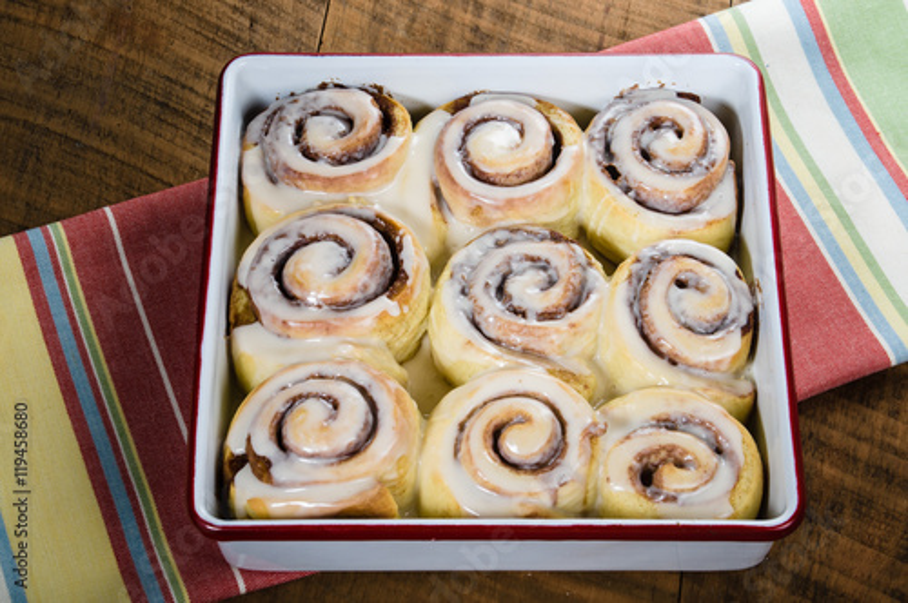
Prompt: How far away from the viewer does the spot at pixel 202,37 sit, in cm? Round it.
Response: I'd say 75 centimeters.

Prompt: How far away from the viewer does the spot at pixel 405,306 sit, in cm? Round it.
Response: I'd say 59 centimeters.

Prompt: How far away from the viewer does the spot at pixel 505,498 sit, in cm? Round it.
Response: I'd say 55 centimeters.

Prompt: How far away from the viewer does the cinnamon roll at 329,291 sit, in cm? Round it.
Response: I'd say 59 centimeters.

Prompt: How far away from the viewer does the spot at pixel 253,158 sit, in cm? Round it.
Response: I'd say 63 centimeters.

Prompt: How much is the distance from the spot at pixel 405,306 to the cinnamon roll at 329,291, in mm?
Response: They're about 29 millimeters apart.

